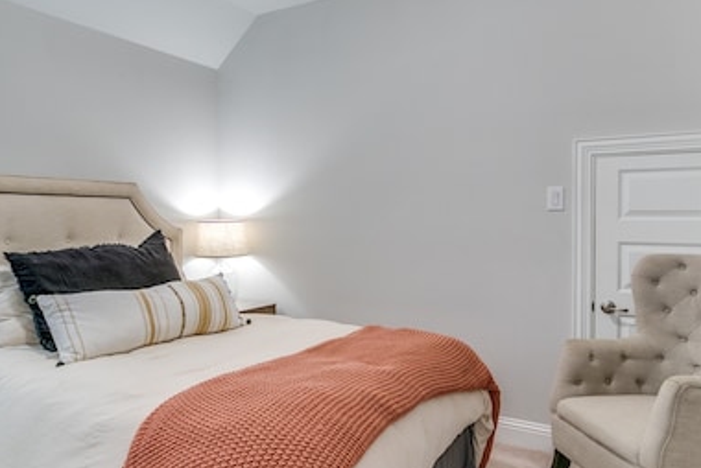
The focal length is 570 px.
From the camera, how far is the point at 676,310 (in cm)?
263

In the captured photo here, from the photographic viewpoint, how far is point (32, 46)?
9.53ft

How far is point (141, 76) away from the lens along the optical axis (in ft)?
11.6

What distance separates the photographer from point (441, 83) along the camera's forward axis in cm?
329

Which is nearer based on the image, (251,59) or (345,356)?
(345,356)

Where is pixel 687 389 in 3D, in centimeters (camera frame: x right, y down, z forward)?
(108, 50, 196)

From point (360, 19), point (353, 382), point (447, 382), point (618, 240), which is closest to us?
point (353, 382)

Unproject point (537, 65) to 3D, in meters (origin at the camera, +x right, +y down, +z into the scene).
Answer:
(0.96, -0.87, 3.03)

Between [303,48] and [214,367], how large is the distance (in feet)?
8.00

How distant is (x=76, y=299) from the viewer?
219cm

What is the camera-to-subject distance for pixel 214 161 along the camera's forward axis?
4.10 m

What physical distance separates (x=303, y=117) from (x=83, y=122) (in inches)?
53.4

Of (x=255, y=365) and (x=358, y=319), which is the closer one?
(x=255, y=365)

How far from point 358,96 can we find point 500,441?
7.00 feet

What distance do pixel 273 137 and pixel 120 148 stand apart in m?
1.01

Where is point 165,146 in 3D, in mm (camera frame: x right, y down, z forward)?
(-1236, -581, 3708)

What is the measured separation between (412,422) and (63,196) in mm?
2210

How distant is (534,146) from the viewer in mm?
3057

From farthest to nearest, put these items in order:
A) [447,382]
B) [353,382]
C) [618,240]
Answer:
1. [618,240]
2. [447,382]
3. [353,382]

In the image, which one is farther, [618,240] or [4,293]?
[618,240]

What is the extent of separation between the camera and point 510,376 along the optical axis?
10.3 ft

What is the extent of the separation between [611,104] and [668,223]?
24.7 inches

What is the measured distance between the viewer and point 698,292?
2581 mm
